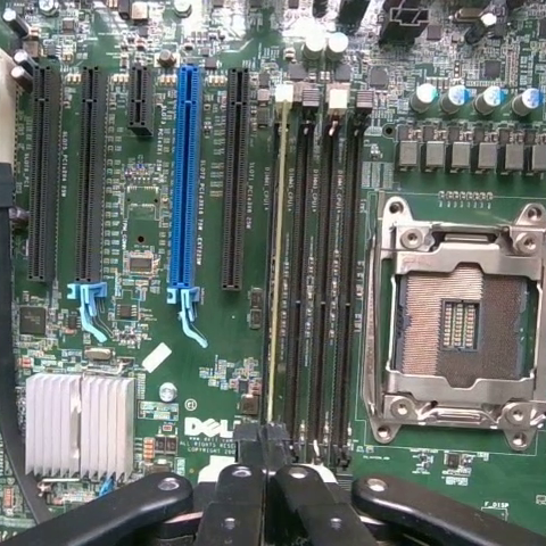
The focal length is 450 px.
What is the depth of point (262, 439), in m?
0.140
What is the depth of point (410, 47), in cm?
18.4
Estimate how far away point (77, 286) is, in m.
0.181
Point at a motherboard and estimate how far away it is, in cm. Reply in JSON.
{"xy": [284, 213], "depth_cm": 18.7}
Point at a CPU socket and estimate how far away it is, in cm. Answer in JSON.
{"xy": [458, 327], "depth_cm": 18.4}
